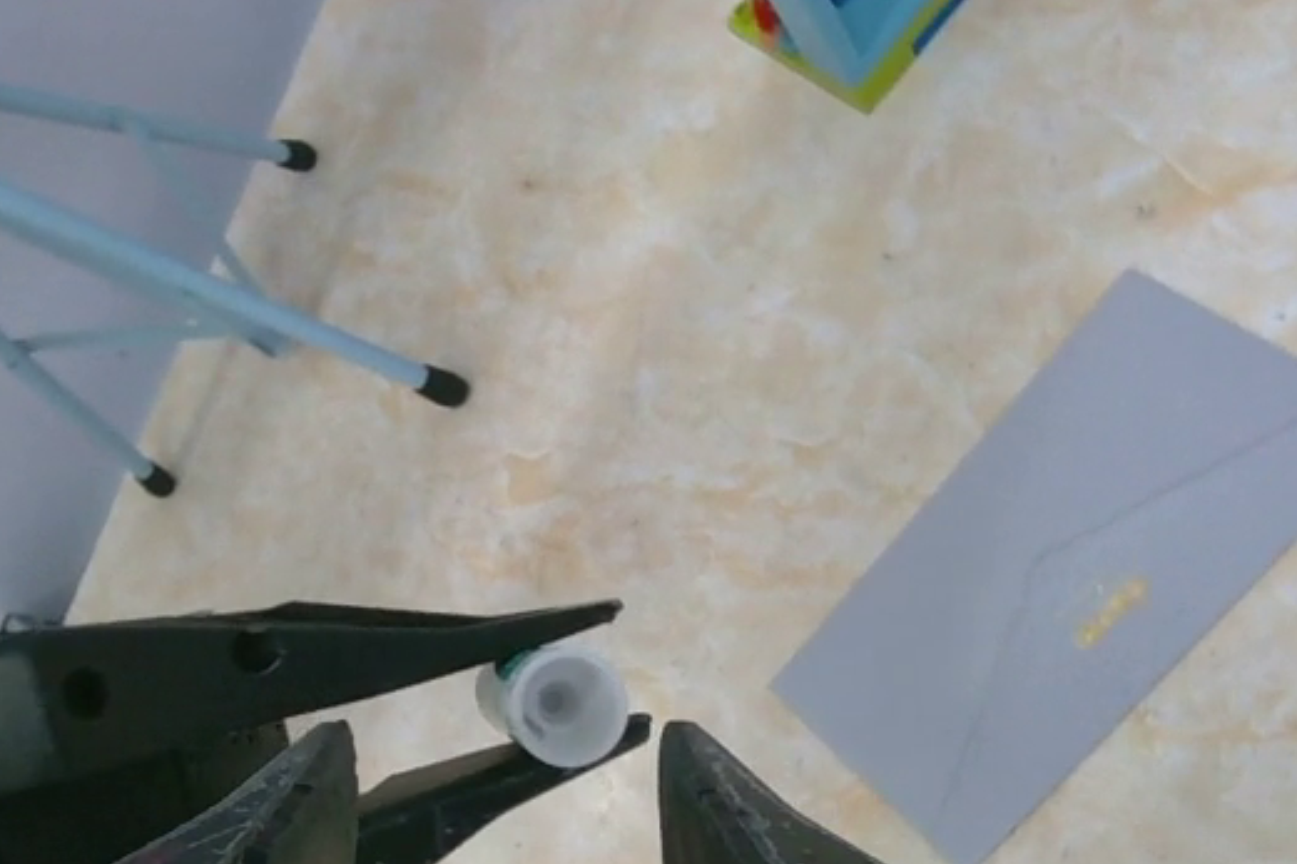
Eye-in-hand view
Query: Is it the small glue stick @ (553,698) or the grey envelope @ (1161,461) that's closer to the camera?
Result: The small glue stick.
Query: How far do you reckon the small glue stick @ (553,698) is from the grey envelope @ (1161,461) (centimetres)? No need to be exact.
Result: 32 cm.
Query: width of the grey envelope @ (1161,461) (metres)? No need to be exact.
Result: 0.11 m.
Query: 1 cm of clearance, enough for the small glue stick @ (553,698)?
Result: No.
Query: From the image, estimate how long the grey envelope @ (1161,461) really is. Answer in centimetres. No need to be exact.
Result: 22 cm.
